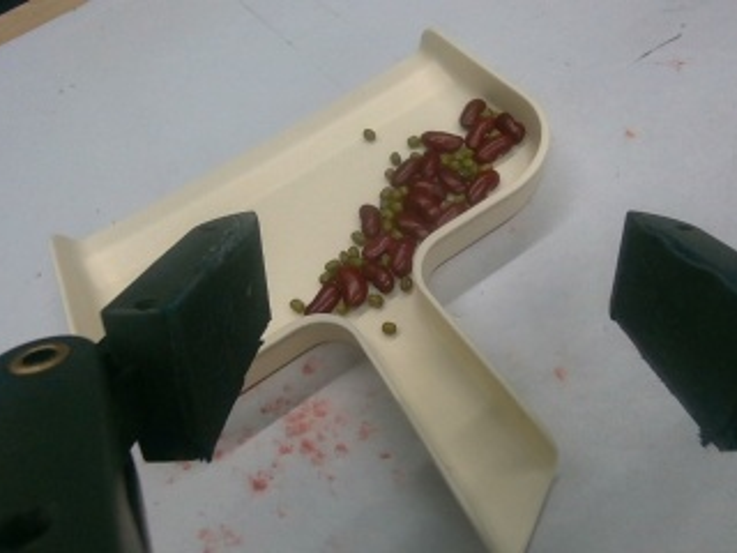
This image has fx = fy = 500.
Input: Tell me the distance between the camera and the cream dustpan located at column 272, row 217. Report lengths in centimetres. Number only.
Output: 20.0
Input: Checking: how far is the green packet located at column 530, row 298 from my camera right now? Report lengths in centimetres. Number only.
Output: no green packet visible
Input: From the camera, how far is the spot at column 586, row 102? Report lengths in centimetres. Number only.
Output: 19.2
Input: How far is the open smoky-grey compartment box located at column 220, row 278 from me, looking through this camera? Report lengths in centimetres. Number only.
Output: can't see any open smoky-grey compartment box
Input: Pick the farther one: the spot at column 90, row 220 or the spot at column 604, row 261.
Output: spot at column 90, row 220
